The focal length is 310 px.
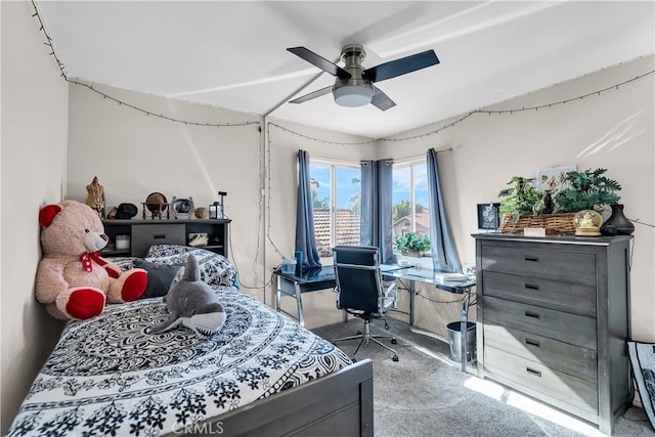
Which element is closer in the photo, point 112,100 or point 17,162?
point 17,162

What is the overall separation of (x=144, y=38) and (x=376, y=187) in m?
2.97

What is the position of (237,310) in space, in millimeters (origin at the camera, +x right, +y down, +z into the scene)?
(-533, 548, 1829)

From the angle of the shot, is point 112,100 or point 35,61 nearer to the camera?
point 35,61

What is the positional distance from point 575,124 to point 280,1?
8.26ft

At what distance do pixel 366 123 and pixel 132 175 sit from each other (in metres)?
2.55

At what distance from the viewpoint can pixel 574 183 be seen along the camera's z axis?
2.27 meters

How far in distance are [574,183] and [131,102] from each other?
12.2 feet

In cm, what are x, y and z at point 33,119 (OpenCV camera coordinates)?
(-150, -50, 156)

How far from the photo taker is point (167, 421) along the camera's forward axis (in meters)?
0.90

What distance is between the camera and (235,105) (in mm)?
3201

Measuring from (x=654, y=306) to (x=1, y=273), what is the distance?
3712 millimetres

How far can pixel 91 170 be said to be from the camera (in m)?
2.60

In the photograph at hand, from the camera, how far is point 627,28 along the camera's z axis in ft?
6.23

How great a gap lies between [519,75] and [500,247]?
4.60 feet

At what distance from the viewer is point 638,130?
225 centimetres

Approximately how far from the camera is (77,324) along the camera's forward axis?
162 cm

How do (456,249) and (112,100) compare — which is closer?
(112,100)

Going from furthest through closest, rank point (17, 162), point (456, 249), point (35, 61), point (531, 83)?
point (456, 249)
point (531, 83)
point (35, 61)
point (17, 162)

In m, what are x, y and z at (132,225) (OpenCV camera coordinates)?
(-1.64, 0.06, 2.58)

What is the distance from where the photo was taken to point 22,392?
1.45 metres

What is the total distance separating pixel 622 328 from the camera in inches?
84.0

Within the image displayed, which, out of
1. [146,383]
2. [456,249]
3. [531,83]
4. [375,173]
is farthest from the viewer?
[375,173]
